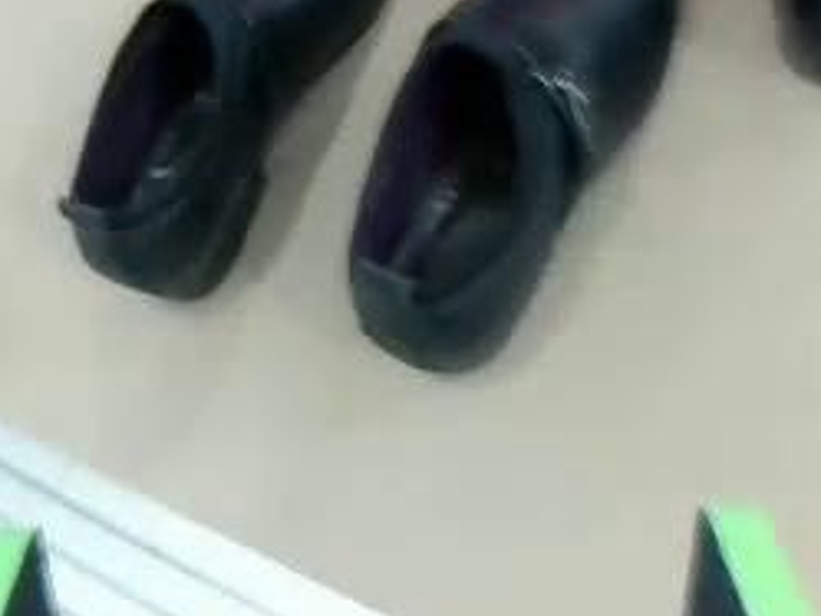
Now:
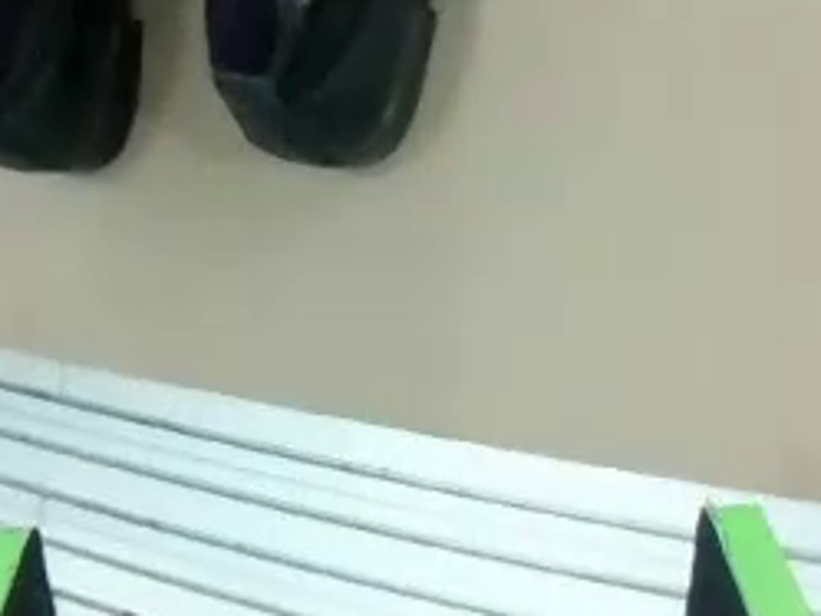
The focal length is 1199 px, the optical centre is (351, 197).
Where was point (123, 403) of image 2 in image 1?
[121, 518]
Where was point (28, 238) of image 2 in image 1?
[96, 345]
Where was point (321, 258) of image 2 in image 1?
[383, 449]
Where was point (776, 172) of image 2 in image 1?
out of view
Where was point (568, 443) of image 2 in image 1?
out of view
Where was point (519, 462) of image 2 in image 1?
out of view
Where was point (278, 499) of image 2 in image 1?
out of view
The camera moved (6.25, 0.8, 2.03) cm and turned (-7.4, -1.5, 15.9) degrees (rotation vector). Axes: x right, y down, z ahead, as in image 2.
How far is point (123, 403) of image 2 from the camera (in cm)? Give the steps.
In image 1: (121, 518)
Lens distortion: too large to triangulate
Depth by eye ≈ 70.7 cm
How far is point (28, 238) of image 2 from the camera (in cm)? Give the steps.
In image 1: (96, 345)
Lens distortion: too large to triangulate
Depth by eye ≈ 58.0 cm
